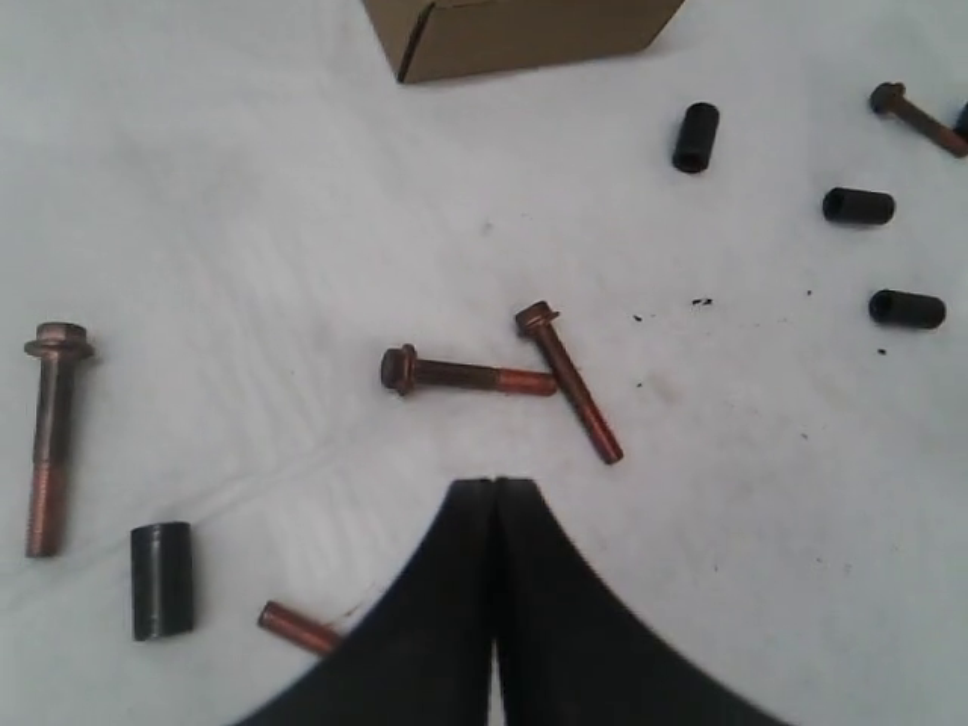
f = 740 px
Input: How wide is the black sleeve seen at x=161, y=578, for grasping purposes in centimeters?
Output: Around 1.9 centimetres across.
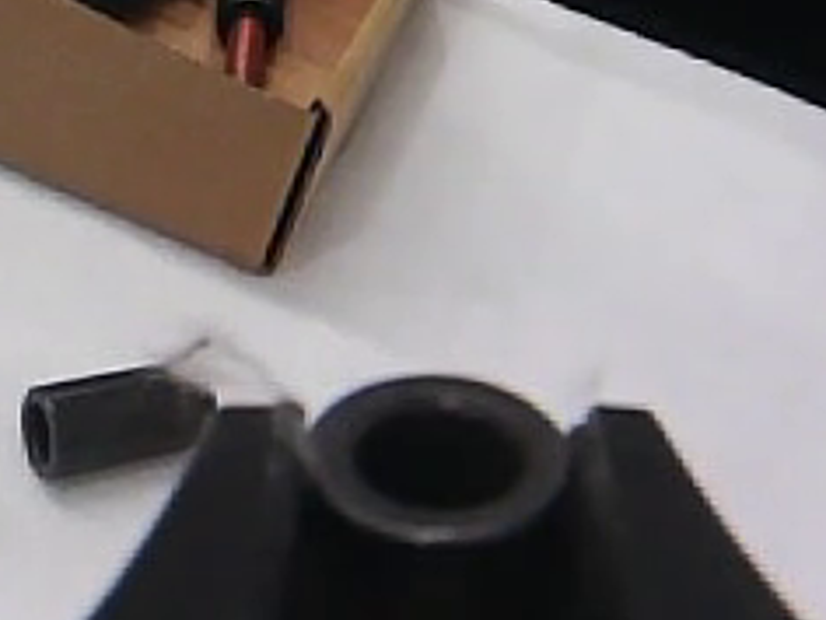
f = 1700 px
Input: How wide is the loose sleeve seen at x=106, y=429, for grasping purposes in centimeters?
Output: Around 1.9 centimetres across.
